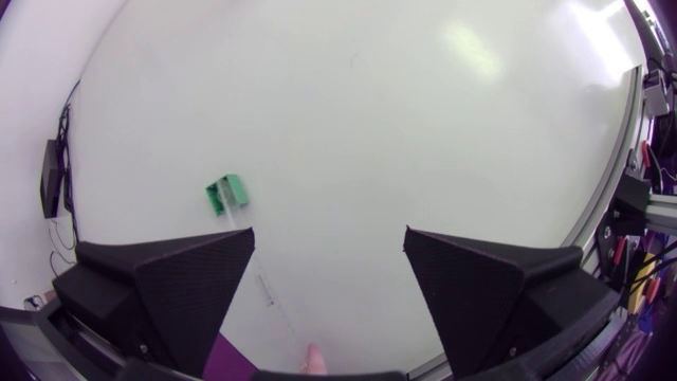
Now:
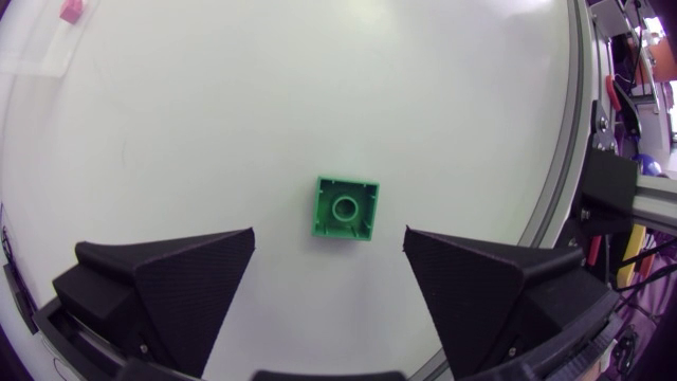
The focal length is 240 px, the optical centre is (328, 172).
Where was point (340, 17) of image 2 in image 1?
[512, 48]
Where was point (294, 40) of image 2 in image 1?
[490, 50]
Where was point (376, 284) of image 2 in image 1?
[503, 211]
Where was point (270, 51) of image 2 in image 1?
[478, 49]
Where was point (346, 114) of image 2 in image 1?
[511, 101]
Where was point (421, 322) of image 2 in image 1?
hidden
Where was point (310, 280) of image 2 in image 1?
[471, 193]
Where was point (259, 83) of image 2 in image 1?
[471, 63]
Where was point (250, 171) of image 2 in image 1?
[458, 109]
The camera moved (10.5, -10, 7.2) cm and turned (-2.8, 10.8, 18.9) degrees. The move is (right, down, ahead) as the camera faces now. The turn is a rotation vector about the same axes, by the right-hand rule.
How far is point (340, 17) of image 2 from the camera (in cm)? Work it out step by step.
In image 1: (512, 48)
Lens distortion: too large to triangulate
Depth ≈ 13.5 cm
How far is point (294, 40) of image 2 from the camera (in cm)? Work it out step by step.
In image 1: (490, 50)
Lens distortion: too large to triangulate
Depth ≈ 13.5 cm
